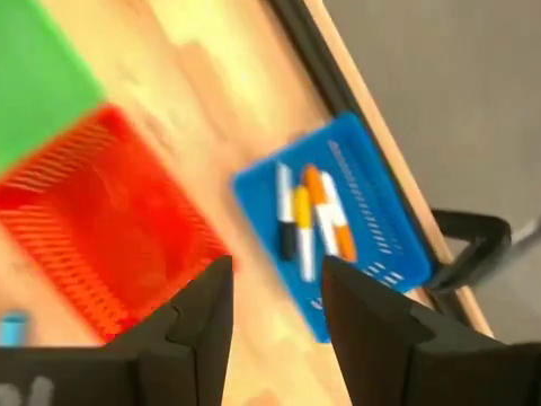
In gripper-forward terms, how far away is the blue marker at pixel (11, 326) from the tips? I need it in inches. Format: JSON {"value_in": 5.4}
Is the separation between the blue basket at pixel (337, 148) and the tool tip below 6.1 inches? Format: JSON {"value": false}
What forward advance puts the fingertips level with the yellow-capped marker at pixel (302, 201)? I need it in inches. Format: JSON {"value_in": 8.3}
